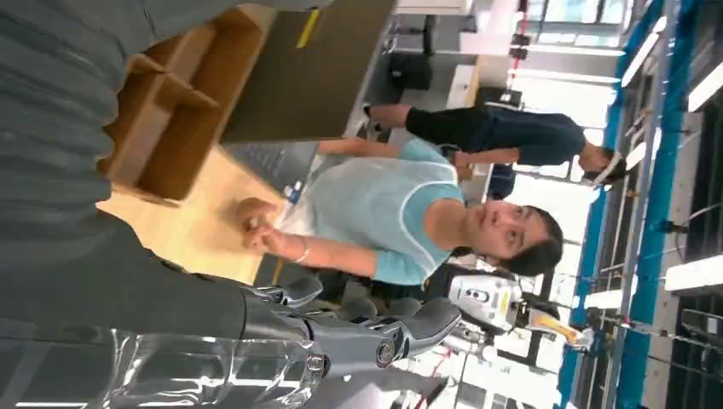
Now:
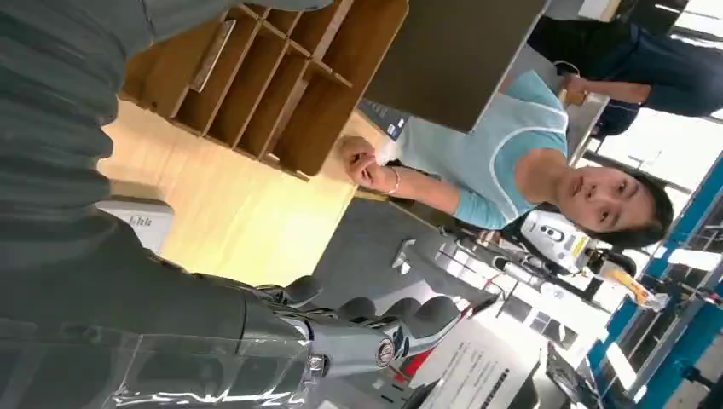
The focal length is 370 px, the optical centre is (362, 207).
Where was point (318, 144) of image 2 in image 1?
[185, 167]
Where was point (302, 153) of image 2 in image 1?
[169, 183]
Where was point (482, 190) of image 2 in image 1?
[397, 246]
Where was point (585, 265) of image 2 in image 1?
[515, 321]
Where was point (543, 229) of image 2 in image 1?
[468, 293]
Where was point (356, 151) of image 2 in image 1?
[252, 211]
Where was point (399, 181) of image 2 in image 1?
[308, 248]
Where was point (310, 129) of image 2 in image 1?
[176, 155]
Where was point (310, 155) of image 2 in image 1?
[177, 180]
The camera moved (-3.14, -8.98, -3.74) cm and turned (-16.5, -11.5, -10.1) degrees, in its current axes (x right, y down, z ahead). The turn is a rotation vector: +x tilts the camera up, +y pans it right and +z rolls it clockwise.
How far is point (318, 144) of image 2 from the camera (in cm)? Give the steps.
Match in image 1: (185, 167)
Lens distortion: small
With the camera's turn undone = (185, 167) rotated by (16.5, 11.5, 10.1) degrees = (278, 34)
Shift in y = 34 − 144 = -110 px
Pixels from centre = 34 − 207 = -173 px
Depth = (focal length × move down − pixels from centre × move ahead) / shift = (370 × (-8.98) − (-173) × (-3.74)) / (-110) = (-3322.6 − 647.02) / (-110) = -3969.62 / (-110) = 36.1 cm
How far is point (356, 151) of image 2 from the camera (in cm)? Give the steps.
Match in image 1: (252, 211)
Lens distortion: small
With the camera's turn undone = (252, 211) rotated by (16.5, 11.5, 10.1) degrees = (337, 91)
Shift in y = 91 − 151 = -60 px
Pixels from centre = 91 − 207 = -116 px
Depth = (focal length × move down − pixels from centre × move ahead) / shift = (370 × (-8.98) − (-116) × (-3.74)) / (-60) = (-3322.6 − 433.84) / (-60) = -3756.44 / (-60) = 62.6 cm
